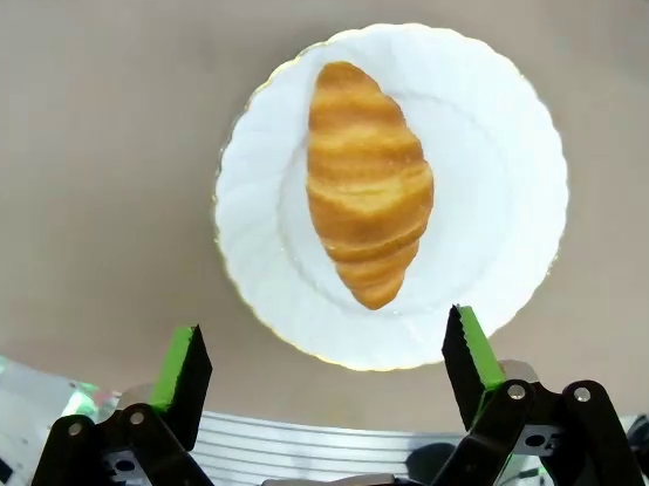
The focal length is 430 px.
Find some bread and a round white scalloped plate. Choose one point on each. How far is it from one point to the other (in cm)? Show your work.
Bread: at (369, 180), depth ≈ 20.8 cm
Round white scalloped plate: at (479, 117), depth ≈ 22.5 cm
Difference in the image plane ≈ 8.0 cm
Depth difference = 22.5 - 20.8 = 1.7 cm
Total distance = √(difference in the image plane² + depth difference²) = √(8.0² + 1.7²) = 8.2 cm
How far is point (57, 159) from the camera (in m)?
0.265
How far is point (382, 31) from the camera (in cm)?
21.2
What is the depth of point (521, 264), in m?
0.251
